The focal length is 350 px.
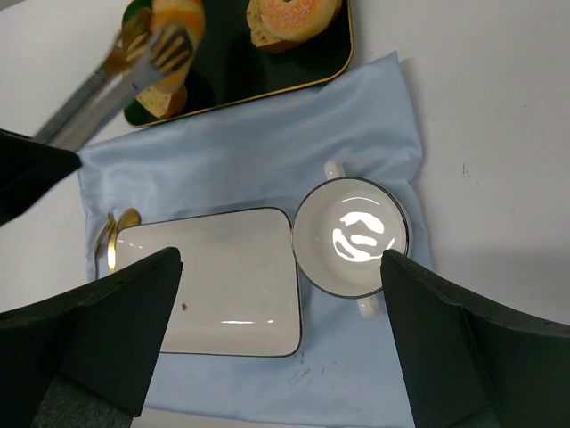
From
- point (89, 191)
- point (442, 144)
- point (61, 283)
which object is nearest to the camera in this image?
point (442, 144)

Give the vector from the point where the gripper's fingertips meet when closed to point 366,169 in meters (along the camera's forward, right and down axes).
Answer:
(0.199, 0.079, -0.060)

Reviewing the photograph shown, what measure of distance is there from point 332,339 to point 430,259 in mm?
127

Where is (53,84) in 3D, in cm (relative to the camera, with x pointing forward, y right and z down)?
(55.7, -38.5, -20.5)

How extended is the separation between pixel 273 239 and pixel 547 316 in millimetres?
252

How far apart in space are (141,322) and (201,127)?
339 millimetres

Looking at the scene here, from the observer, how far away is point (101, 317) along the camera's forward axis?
0.300 feet

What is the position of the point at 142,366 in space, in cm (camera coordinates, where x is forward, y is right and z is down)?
(11.5, -5.0, 5.2)

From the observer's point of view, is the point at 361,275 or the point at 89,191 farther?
the point at 89,191

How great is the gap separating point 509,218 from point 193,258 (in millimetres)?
330

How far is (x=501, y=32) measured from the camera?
12.45 inches

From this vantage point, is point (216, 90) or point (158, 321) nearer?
point (158, 321)

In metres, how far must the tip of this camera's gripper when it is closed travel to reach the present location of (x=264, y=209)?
0.222

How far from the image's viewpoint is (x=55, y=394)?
0.248 ft

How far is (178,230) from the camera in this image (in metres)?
0.417

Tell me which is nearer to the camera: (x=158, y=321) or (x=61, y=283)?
(x=158, y=321)

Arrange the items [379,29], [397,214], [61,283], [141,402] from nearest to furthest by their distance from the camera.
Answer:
[141,402], [397,214], [379,29], [61,283]

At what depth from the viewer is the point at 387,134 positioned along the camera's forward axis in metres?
0.335

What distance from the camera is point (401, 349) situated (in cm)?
12.0

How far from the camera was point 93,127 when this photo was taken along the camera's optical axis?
0.289 metres

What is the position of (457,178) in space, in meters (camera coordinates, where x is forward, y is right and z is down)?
(0.324, 0.153, -0.030)

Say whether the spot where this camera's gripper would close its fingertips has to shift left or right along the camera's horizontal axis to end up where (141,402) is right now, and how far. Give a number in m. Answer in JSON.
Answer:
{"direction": "left", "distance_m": 0.044}

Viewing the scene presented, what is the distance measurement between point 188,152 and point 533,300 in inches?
15.43

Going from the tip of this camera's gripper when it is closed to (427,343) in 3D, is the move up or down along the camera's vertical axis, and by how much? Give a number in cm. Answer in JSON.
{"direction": "down", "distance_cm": 1.7}

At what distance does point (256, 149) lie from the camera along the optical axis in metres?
0.396

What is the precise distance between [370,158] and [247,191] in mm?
144

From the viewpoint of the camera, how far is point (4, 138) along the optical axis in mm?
234
